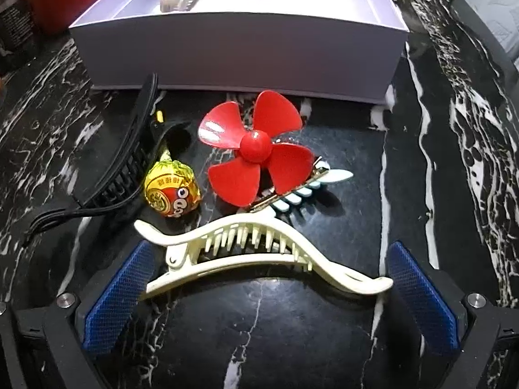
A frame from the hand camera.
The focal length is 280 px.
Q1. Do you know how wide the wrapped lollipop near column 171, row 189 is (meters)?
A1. 0.027 meters

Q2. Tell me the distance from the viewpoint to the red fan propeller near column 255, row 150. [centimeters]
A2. 12.2 centimeters

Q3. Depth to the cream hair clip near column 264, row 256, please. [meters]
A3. 0.115 meters

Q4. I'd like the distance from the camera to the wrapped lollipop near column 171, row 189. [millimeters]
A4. 115 millimeters

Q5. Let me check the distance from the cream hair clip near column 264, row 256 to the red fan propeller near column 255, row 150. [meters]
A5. 0.046 meters

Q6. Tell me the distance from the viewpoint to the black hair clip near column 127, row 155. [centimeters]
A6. 12.4 centimeters

